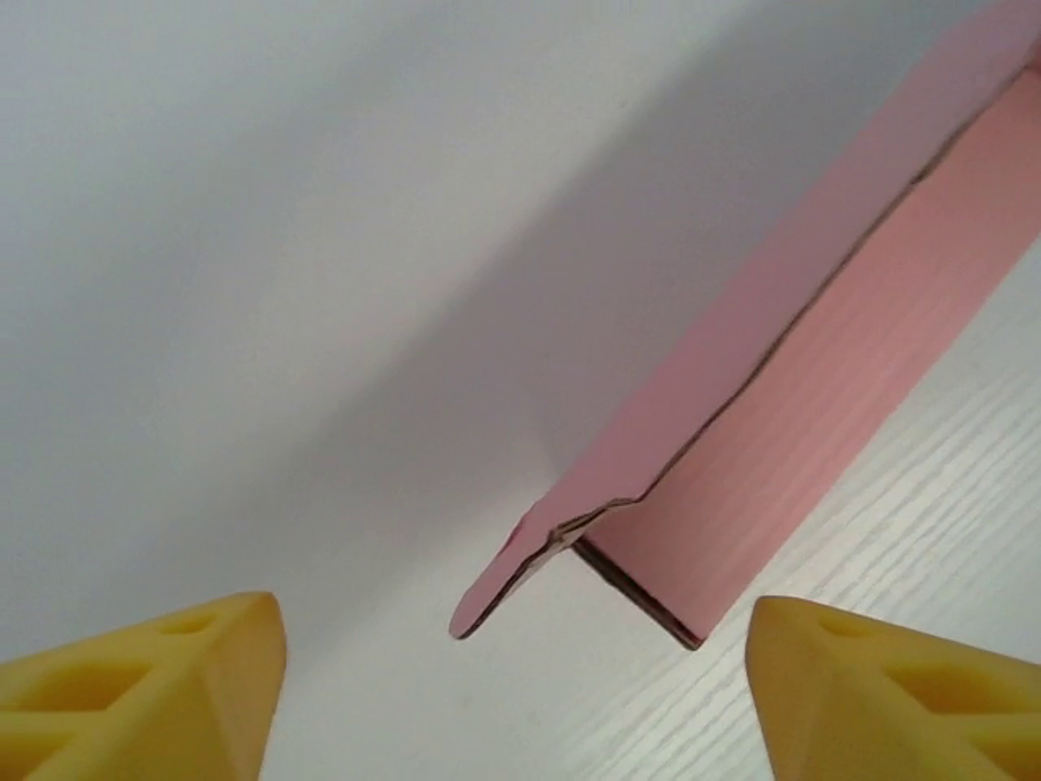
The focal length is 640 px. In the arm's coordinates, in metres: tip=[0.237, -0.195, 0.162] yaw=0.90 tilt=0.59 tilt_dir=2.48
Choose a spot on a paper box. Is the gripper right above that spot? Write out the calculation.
Paper box: pixel (718, 456)
Spot straight below the gripper: (528, 536)
Error right in the picture ≈ 0.041 m
Error up in the picture ≈ 0.027 m
Picture right, in the arm's axes = (cos(yaw), sin(yaw)) = (cos(0.90), sin(0.90)) = (0.622, 0.783)
Picture up, in the arm's axes = (-sin(yaw), cos(yaw)) = (-0.783, 0.622)
Move = error right * picture right + error up * picture up = 0.041 * (0.622, 0.783) + 0.027 * (-0.783, 0.622) = (0.004, 0.049) m
Goal = tip + move = (0.237, -0.195) + (0.004, 0.049) = (0.241, -0.146) m
Distance to move = sqrt(0.004^2 + 0.049^2) = 0.049 m
Lined up (within 0.02 m)? 0.049 >= 0.02, so no
